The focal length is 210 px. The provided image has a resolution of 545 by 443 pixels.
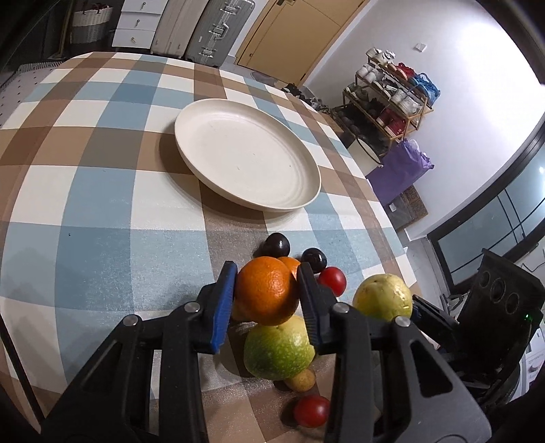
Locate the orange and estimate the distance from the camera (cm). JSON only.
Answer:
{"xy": [266, 294], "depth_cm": 10.0}

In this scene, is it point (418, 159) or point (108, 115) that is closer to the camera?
point (108, 115)

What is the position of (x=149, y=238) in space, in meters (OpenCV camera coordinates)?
(-0.092, 0.020, 0.146)

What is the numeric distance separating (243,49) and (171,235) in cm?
234.8

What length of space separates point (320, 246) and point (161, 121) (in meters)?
0.25

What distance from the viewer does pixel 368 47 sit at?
1500mm

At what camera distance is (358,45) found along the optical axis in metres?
1.59

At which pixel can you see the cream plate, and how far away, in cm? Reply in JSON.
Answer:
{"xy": [247, 155], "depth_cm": 26.0}

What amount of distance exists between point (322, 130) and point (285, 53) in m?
2.11

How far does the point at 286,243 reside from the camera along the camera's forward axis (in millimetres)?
188

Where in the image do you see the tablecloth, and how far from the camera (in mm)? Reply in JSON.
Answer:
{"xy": [102, 211], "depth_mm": 132}

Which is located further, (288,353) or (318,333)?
(288,353)

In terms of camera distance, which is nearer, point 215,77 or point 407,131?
point 215,77

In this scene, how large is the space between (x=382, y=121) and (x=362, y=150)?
0.39 m

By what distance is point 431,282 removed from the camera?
1409mm

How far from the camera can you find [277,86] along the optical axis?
6.433ft

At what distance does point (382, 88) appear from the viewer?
1.18 meters

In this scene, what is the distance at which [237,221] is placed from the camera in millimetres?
199

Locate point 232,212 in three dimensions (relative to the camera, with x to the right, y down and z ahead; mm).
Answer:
(-34, -1, 203)

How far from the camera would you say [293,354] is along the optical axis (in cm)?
10.3
